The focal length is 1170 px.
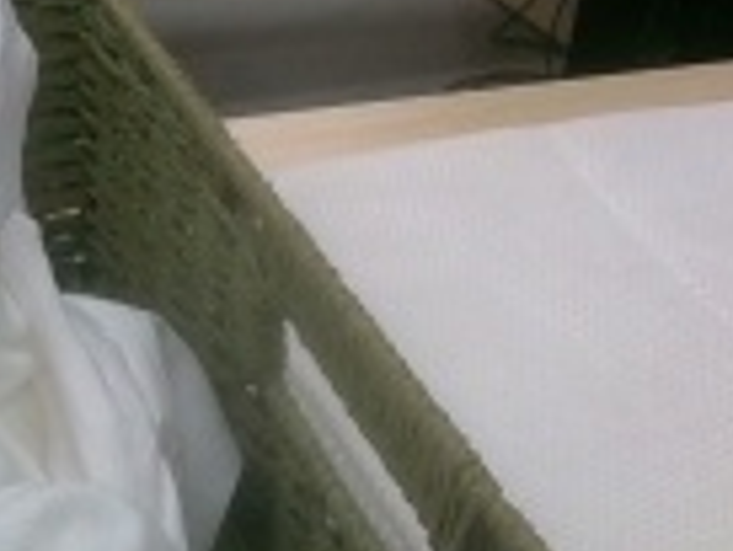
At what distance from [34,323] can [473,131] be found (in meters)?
0.336

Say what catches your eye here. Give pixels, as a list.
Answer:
- mesh bag (714, 377)

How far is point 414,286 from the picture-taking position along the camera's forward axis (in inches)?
16.96

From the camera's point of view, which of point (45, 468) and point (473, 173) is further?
point (473, 173)

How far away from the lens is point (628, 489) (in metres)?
0.365

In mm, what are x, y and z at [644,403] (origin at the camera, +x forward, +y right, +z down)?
(398, 94, 43)

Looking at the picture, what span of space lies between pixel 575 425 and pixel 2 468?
21.2 centimetres

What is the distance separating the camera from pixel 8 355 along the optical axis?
0.228 meters

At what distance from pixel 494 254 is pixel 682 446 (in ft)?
0.360

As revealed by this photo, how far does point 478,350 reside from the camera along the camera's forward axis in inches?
16.03

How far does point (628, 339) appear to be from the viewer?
425mm

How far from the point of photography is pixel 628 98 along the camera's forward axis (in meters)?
0.586

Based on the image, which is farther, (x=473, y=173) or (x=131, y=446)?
(x=473, y=173)

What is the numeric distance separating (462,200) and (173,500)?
0.908 feet

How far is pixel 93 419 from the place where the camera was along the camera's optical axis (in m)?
0.224

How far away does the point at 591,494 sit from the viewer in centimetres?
36.1

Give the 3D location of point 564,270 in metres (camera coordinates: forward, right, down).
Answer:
(0.454, 0.077, -0.002)
